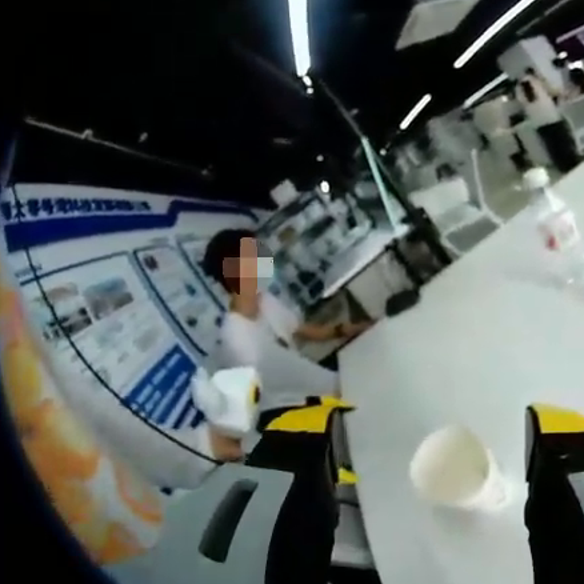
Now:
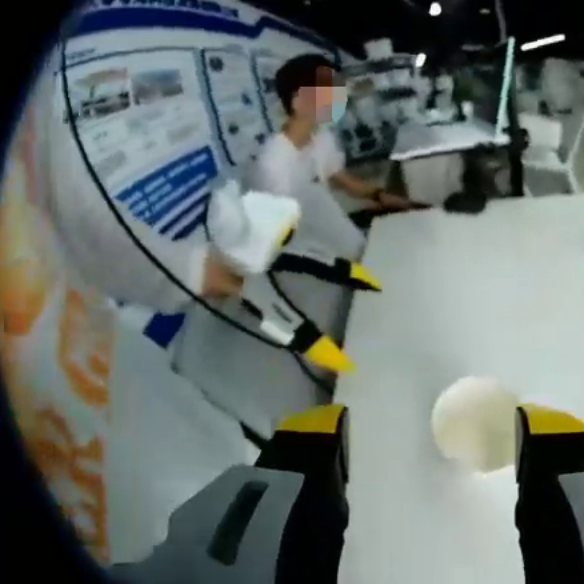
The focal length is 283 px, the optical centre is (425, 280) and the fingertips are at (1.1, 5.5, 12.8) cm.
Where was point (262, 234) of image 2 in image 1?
[236, 399]
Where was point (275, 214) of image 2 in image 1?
[240, 380]
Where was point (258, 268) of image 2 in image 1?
[246, 427]
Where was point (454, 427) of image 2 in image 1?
[438, 479]
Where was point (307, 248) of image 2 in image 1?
[281, 400]
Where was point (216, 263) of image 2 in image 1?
[215, 434]
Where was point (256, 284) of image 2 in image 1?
[251, 440]
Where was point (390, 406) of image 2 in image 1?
[400, 492]
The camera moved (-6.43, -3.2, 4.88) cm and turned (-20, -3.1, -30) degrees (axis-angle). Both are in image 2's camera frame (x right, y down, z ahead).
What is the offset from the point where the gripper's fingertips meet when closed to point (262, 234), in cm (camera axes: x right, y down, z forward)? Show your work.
Match in image 1: (236, 399)
Lens distortion: too large to triangulate
Estimated depth ≈ 19.4 cm
Right of the camera ≈ -12.9 cm
Down from the camera ≈ -3.6 cm
Offset = (right, down, depth) - fingertips = (-12.9, -3.6, 19.4) - (1.1, 5.5, 12.8) = (-14.0, -9.1, 6.6) cm
Would closing now pinch that exact spot? no
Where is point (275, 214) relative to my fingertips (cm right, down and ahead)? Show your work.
Match in image 1: (240, 380)
Lens distortion: too large to triangulate
Estimated depth ≈ 20.1 cm
Right of the camera ≈ -12.1 cm
Down from the camera ≈ -5.3 cm
Offset = (right, down, depth) - fingertips = (-12.1, -5.3, 20.1) - (1.1, 5.5, 12.8) = (-13.2, -10.8, 7.3) cm
Would closing now pinch that exact spot? no
